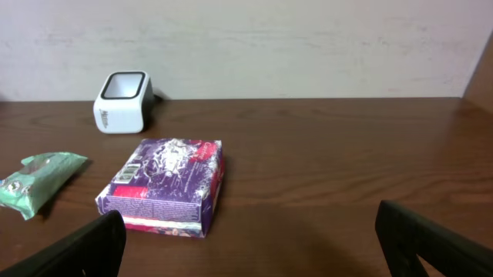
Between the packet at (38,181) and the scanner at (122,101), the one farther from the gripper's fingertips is the scanner.
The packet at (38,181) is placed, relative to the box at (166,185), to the left in this shot.
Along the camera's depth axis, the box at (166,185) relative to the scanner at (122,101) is closer.
